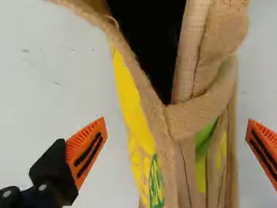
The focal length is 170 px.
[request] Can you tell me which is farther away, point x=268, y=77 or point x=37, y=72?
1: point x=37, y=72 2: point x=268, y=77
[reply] 1
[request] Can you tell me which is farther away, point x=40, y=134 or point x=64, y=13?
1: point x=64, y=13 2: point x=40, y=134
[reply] 2
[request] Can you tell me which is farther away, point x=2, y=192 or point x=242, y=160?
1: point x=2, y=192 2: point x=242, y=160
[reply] 2
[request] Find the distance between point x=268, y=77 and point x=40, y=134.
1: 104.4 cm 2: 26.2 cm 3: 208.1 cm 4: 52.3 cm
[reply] 4
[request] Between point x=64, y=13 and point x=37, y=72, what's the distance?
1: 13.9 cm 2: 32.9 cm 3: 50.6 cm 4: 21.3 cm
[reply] 1
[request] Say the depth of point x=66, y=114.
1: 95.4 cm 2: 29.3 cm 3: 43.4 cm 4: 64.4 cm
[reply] 3
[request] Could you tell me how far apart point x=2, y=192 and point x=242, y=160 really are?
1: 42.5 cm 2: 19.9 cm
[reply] 1
